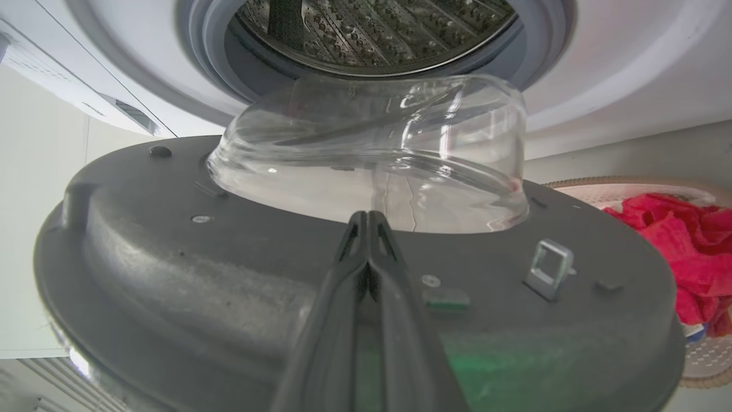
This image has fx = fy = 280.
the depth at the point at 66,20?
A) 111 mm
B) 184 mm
B)
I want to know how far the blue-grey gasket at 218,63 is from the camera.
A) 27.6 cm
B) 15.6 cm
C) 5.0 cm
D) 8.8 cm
A)
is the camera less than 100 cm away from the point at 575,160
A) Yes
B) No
A)
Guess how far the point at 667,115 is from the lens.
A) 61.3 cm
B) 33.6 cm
B)
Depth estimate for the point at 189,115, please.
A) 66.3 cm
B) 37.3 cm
B)
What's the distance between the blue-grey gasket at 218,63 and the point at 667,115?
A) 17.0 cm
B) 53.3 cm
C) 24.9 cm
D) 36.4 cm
B)
